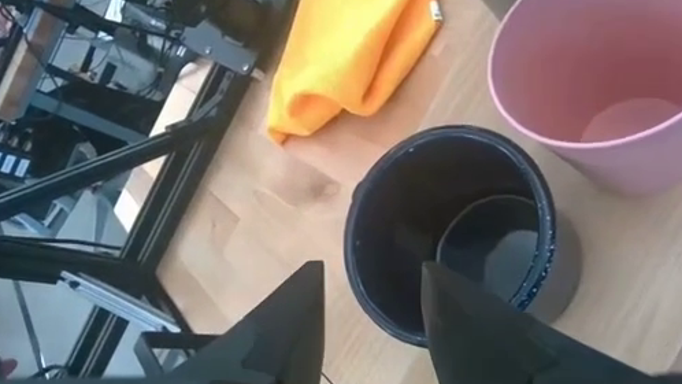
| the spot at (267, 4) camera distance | 547 mm. |
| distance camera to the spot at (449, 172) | 252 mm. |
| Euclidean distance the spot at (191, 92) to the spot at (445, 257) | 495 mm. |
